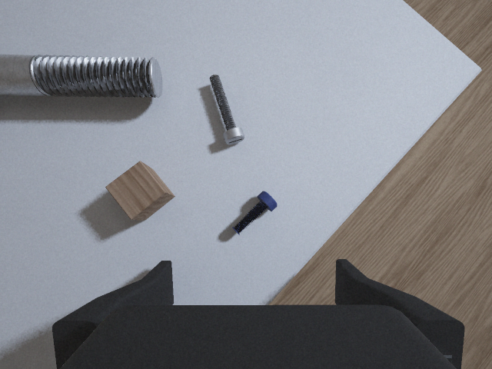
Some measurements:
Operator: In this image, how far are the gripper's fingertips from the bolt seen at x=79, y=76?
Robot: Something like 5.2 inches.
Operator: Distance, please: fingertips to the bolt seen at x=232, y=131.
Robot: That's about 3.1 inches.
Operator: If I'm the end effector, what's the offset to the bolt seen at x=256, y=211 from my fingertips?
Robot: Estimate: 0.1 inches to the right, 1.3 inches up and 0.4 inches forward.
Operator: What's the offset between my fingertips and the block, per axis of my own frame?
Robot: Looks like 2.1 inches to the left, 1.8 inches up and 0.1 inches back.
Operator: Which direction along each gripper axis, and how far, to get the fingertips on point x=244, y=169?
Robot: Go 0.2 inches to the left, 2.2 inches up and 1.0 inches forward.
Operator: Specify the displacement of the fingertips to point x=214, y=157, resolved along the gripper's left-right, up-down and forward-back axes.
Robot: Estimate: 0.9 inches to the left, 2.4 inches up and 1.0 inches forward.
